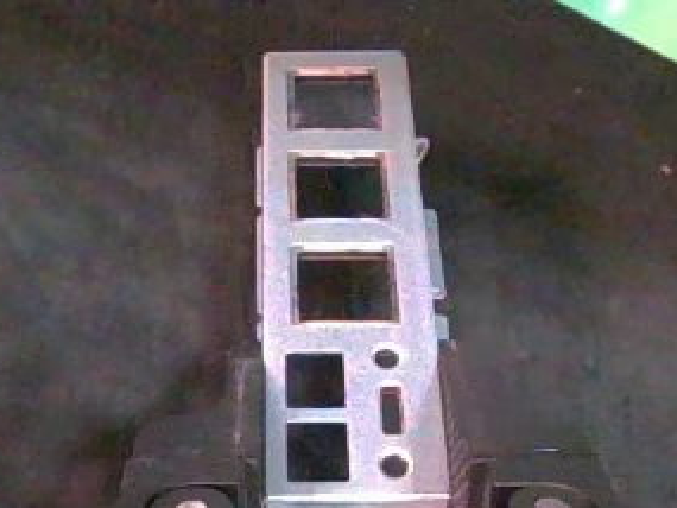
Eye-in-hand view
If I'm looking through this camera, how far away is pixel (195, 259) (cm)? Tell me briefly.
From the lens, pixel (195, 259) is about 18.6 centimeters away.
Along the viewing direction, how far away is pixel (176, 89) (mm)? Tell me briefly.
Relative to the camera, pixel (176, 89) sits at a depth of 203 millimeters.
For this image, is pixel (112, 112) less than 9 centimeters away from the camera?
no
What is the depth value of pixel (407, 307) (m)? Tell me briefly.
Seen from the camera, pixel (407, 307) lies at a depth of 0.168 meters.
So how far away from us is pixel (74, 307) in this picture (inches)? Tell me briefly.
The camera sees pixel (74, 307) at a depth of 6.5 inches.
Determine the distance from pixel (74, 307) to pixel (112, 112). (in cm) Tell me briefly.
Pixel (74, 307) and pixel (112, 112) sit about 4.2 centimeters from each other.
